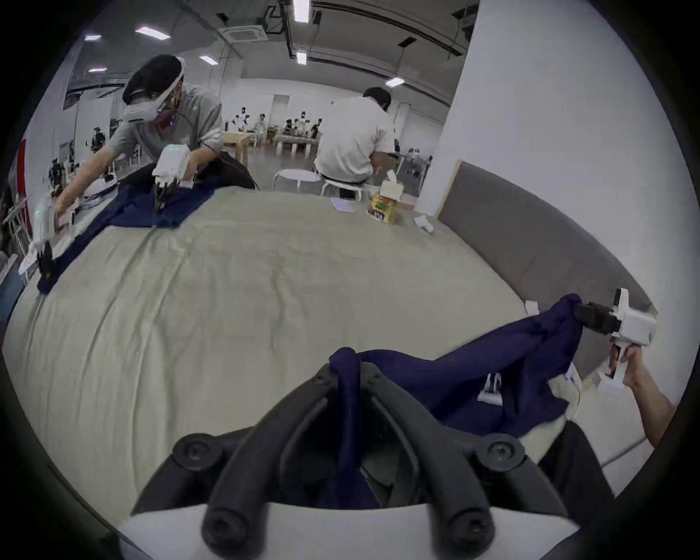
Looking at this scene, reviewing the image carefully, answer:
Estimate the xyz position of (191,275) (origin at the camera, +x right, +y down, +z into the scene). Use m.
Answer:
(-0.331, -0.010, 0.351)

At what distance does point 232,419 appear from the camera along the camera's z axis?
0.197m

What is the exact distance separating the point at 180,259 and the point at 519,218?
1126mm

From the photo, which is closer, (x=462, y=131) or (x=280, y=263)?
(x=280, y=263)

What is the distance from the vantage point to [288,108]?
5709 mm

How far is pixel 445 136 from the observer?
1170mm

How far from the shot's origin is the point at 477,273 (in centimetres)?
69.0

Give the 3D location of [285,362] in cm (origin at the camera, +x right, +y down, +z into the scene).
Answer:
(-9.7, 12.2, 28.4)

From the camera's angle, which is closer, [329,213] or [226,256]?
[226,256]

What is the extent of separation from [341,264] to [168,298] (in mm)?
397

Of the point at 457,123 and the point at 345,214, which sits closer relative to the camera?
the point at 345,214

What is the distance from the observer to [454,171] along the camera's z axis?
95.7 centimetres

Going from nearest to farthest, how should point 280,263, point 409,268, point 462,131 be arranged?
1. point 280,263
2. point 409,268
3. point 462,131

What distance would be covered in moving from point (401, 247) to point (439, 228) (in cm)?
44.6

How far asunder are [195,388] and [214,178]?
3.058ft

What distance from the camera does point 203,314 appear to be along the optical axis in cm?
29.8

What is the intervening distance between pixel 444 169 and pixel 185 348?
5.260ft

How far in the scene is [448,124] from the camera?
1113 millimetres

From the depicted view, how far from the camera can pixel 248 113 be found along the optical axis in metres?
5.346

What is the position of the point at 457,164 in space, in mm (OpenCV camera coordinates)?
(590, -641, 932)

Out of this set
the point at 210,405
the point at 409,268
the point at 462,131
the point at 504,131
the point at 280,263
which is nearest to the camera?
the point at 210,405

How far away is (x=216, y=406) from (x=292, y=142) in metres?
7.936

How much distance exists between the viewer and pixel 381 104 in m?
1.057
